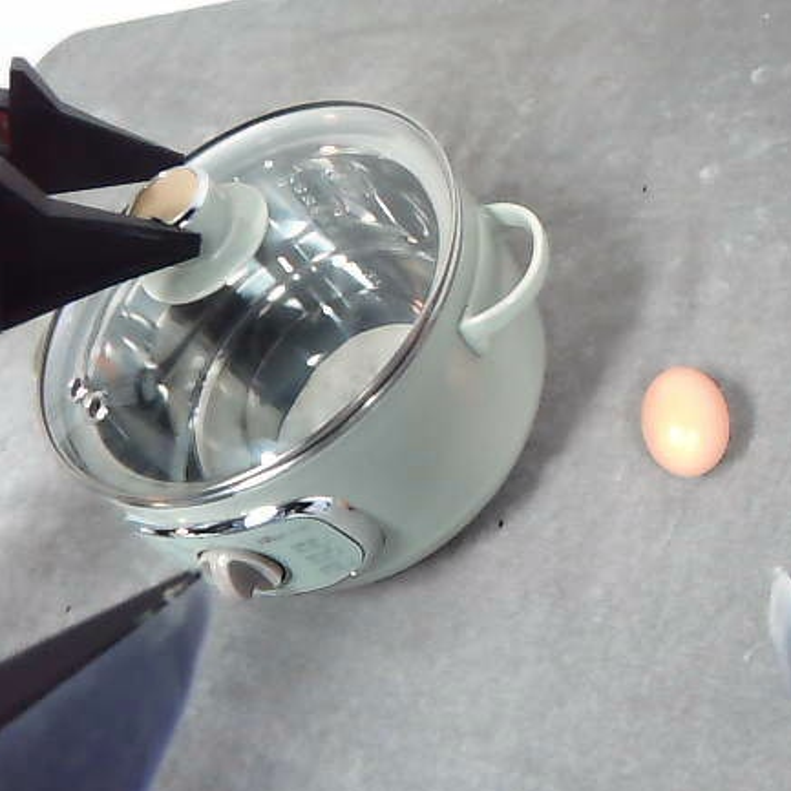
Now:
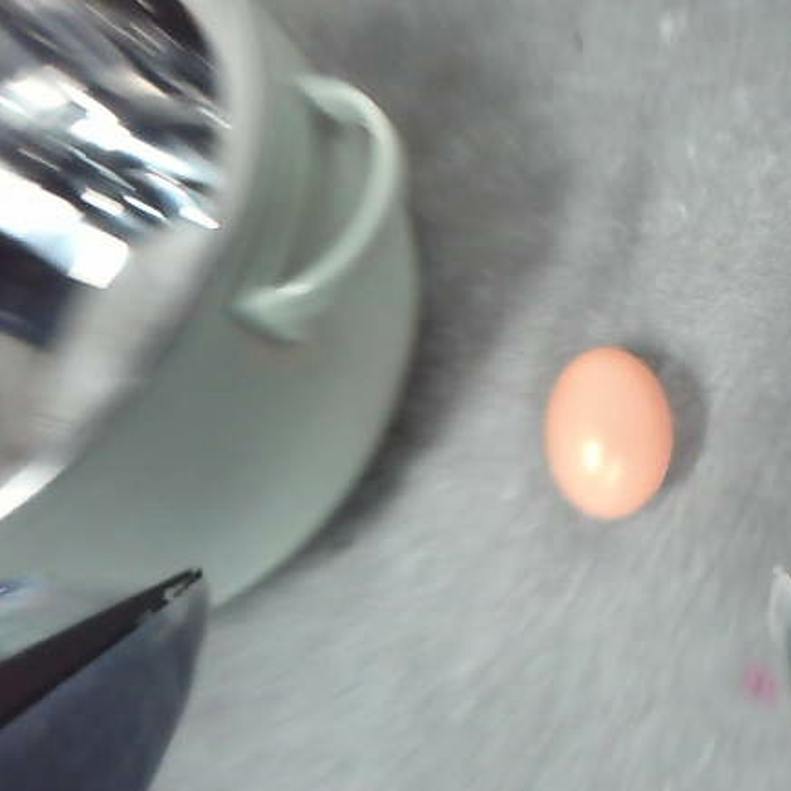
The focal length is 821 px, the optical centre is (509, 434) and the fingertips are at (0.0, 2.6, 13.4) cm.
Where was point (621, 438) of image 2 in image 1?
[695, 422]
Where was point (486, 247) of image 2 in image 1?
[589, 323]
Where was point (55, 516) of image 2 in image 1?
[336, 464]
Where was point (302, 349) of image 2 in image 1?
[488, 362]
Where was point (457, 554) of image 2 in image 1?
[583, 520]
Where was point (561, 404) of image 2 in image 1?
[651, 404]
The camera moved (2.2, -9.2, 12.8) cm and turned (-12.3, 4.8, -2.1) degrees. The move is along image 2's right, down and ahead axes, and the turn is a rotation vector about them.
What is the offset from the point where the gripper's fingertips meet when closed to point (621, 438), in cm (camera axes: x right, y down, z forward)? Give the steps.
Same point in image 1: (695, 422)
Lens distortion: small
With the camera's turn undone = (695, 422) rotated by (12.3, -4.8, 2.1) degrees = (631, 250)
Parallax in y = 250 - 438 = -188 px
Pixels from centre = 250 - 434 = -184 px
Depth = (focal length * move down - pixels from centre * move ahead) / parallax = (821 * (-9.2) - (-184) * 12.8) / (-188) = (-7553.2 - (-2355.2)) / (-188) = -5198 / (-188) = 27.6 cm
Right of the camera = (x - centre x) * depth / focal length = (621 - 509) * 27.6 / 821 = 3.8 cm
Down from the camera = (y - centre y) * depth / focal length = (438 - 434) * 27.6 / 821 = 0.1 cm
From the fingertips = (right, down, depth) - fingertips = (3.8, 0.1, 27.6) - (0.0, 2.6, 13.4) = (3.8, -2.5, 14.2) cm
If I closed now, would that point be between the fingertips? no
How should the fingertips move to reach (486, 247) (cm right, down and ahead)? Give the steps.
Same point in image 1: (589, 323)
Lens distortion: small
With the camera's turn undone = (589, 323) rotated by (12.3, -4.8, 2.1) degrees = (530, 138)
Parallax in y = 138 - 247 = -109 px
Pixels from centre = 138 - 434 = -296 px
Depth = (focal length * move down - pixels from centre * move ahead) / parallax = (821 * (-9.2) - (-296) * 12.8) / (-109) = (-7553.2 - (-3788.8)) / (-109) = -3764.4 / (-109) = 34.5 cm
Right of the camera = (x - centre x) * depth / focal length = (486 - 509) * 34.5 / 821 = -1.0 cm
Down from the camera = (y - centre y) * depth / focal length = (247 - 434) * 34.5 / 821 = -7.9 cm
From the fingertips = (right, down, depth) - fingertips = (-1.0, -7.9, 34.5) - (0.0, 2.6, 13.4) = (-1.0, -10.5, 21.1) cm
If I closed now, would that point be between the fingertips? no
